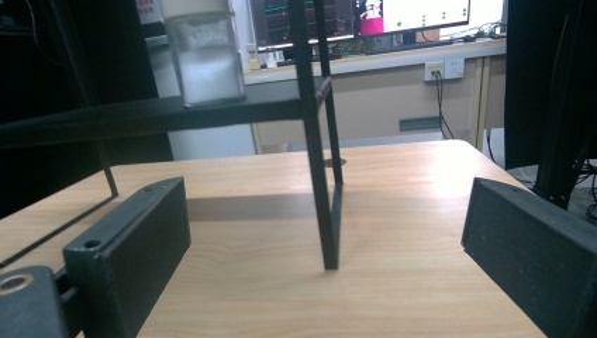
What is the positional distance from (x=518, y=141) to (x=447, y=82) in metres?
0.428

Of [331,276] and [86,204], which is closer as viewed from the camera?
[331,276]

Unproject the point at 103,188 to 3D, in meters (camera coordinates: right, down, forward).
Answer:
(-0.403, 0.040, 0.630)

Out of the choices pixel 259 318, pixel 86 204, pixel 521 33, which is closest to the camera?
pixel 259 318

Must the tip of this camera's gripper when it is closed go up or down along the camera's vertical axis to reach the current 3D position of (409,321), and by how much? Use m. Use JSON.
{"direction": "down", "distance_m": 0.106}

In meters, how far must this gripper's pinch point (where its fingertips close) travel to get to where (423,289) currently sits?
0.191

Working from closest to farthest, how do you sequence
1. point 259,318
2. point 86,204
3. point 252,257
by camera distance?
point 259,318, point 252,257, point 86,204

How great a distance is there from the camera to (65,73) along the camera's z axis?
150.7 centimetres

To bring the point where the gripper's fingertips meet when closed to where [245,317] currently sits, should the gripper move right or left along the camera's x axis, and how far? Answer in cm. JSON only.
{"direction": "left", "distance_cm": 5.1}

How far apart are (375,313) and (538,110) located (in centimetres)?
143.4

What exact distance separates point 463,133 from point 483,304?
1.573 metres

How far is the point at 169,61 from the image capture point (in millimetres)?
1723

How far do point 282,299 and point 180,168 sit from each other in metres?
0.515

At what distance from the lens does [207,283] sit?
295 mm

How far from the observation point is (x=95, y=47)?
1.509 meters

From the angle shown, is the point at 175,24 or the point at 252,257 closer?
the point at 175,24

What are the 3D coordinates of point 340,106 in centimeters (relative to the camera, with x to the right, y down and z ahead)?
(22.7, -33.8, 165.6)

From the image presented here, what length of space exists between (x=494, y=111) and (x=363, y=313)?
5.401 ft

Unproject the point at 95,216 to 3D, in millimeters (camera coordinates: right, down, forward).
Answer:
(-328, 77, 491)

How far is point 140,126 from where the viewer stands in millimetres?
267

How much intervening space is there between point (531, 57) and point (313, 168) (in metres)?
1.391

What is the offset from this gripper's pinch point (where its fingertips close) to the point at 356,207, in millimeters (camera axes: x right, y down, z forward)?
(68, 44, 289)

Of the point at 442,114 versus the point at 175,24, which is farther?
the point at 442,114

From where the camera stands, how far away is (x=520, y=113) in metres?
1.278

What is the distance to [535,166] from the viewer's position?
5.027 feet

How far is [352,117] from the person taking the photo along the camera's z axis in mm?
1667

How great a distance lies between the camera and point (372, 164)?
55.0 centimetres
